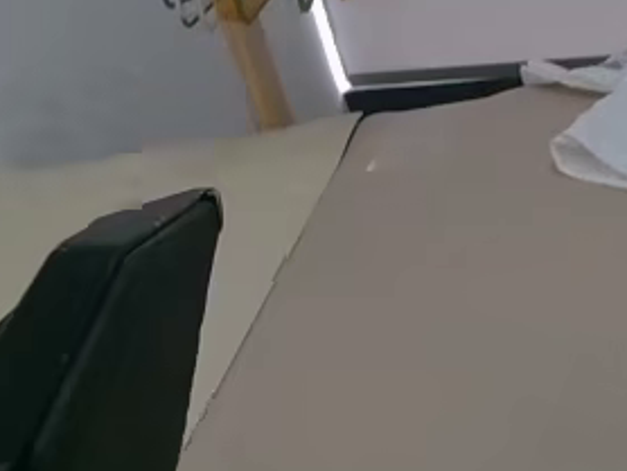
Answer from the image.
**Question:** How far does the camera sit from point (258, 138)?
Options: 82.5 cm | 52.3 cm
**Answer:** 82.5 cm

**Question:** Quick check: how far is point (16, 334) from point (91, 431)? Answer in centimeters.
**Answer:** 1.0 cm

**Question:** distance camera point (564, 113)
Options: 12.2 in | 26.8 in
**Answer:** 26.8 in

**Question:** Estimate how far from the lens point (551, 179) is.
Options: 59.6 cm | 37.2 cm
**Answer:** 59.6 cm

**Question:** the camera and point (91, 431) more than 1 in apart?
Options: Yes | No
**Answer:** Yes

